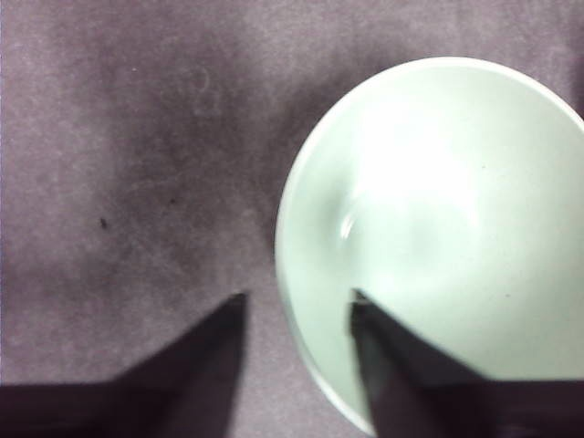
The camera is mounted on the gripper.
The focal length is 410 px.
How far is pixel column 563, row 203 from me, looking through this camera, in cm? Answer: About 17.6 cm.
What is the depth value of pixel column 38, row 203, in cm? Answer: About 17.4 cm.
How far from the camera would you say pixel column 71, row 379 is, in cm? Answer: About 16.9 cm.
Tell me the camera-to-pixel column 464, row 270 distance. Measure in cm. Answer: About 19.5 cm.
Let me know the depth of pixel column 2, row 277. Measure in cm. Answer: About 16.9 cm.
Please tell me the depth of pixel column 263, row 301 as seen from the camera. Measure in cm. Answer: About 18.9 cm.
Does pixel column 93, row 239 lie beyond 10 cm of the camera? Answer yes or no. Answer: Yes.
